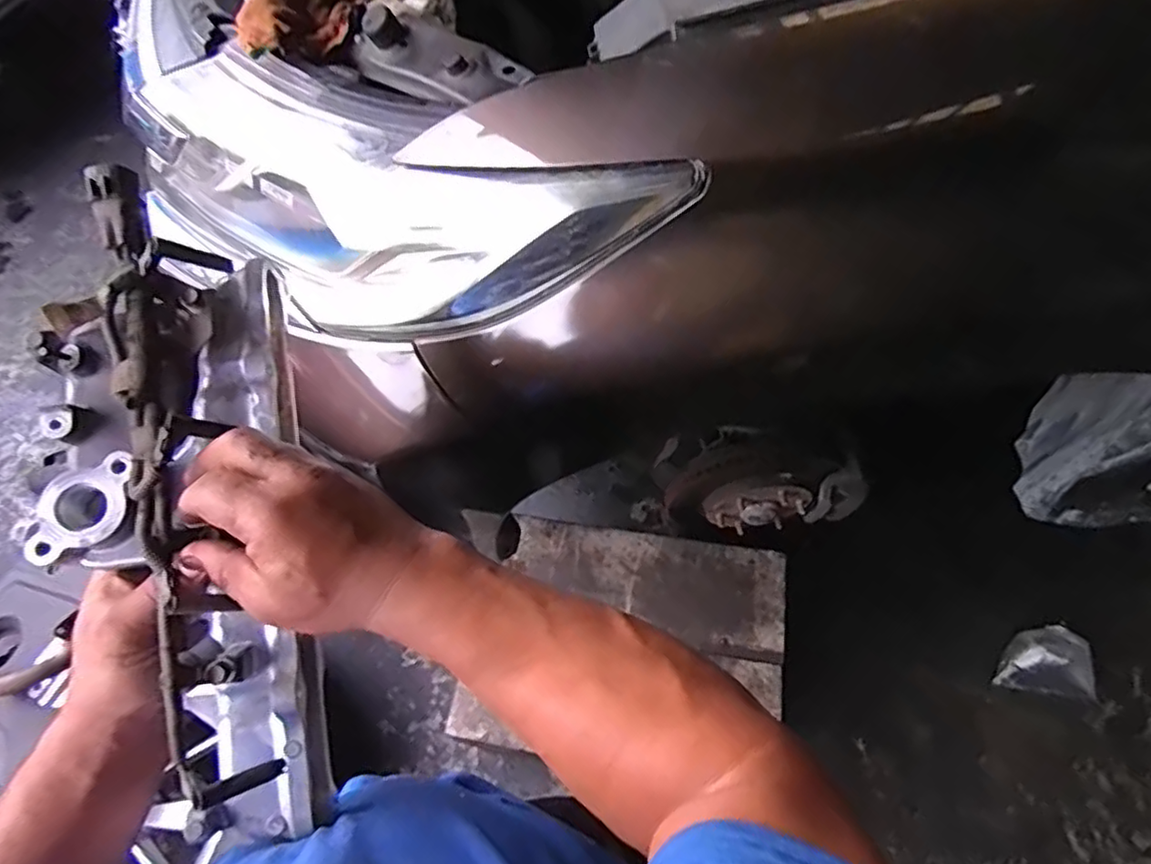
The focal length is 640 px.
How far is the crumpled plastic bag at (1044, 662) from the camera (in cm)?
126.2
